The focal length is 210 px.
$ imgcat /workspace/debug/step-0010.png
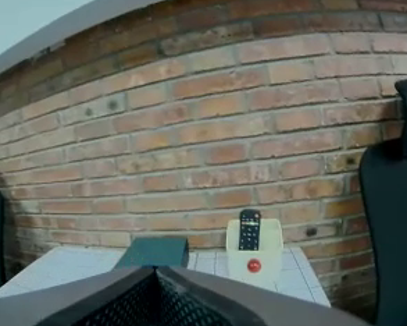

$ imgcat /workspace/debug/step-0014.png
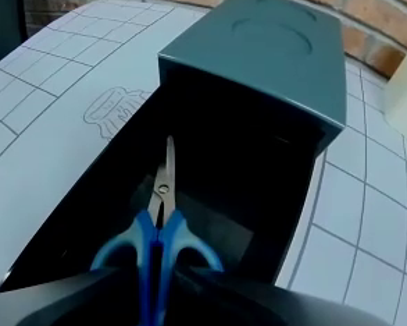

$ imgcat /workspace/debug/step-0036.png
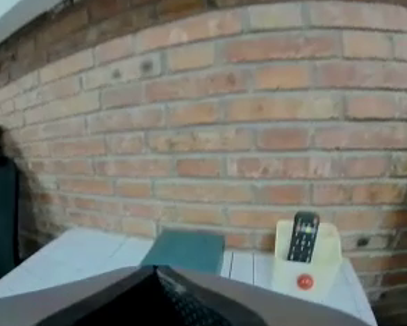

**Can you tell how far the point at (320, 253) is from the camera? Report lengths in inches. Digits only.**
14.5

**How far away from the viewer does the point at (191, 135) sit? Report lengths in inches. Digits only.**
18.1

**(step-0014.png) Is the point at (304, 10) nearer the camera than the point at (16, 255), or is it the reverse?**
point at (16, 255)

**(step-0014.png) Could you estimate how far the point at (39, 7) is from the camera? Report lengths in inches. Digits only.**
18.2

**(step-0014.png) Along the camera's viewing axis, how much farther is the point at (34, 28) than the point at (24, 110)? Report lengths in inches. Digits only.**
13.9

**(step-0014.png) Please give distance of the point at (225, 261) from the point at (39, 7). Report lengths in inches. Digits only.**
33.7

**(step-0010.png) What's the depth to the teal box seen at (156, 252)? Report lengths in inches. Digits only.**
18.4

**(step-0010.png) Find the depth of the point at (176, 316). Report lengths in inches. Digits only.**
3.0

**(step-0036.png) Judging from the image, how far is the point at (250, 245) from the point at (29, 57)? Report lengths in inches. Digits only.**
33.6

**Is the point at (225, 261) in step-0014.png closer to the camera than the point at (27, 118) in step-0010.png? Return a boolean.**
True

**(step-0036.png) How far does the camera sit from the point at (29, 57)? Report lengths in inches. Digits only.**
19.1

